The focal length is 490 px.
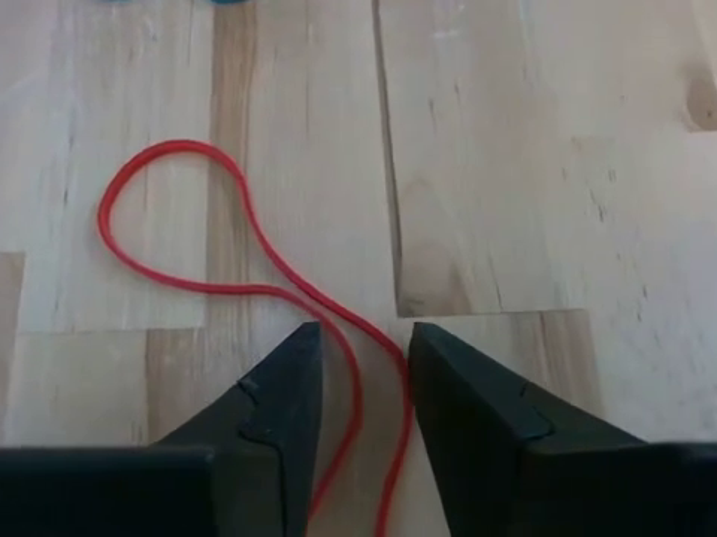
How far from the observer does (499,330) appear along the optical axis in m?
0.115

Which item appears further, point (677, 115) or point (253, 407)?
point (677, 115)

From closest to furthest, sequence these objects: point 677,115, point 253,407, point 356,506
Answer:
point 253,407 → point 356,506 → point 677,115

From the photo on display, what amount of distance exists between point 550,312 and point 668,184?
48 mm

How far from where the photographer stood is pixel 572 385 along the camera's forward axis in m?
0.112

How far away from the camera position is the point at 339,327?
0.112 metres

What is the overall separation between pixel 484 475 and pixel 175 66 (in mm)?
119

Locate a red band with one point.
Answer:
(117, 185)

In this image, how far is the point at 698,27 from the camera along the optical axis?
0.140 meters

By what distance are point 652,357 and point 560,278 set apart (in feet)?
0.088

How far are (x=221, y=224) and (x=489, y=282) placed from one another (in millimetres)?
65

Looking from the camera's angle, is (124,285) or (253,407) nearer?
(253,407)

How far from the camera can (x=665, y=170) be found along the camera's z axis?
129mm

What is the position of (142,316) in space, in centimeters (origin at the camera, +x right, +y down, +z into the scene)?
(-4.9, 1.1, 10.8)

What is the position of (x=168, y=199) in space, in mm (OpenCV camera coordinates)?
(-46, -17, 115)

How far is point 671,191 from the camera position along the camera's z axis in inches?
5.01

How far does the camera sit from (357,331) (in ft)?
0.369

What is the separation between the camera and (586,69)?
13.5 centimetres
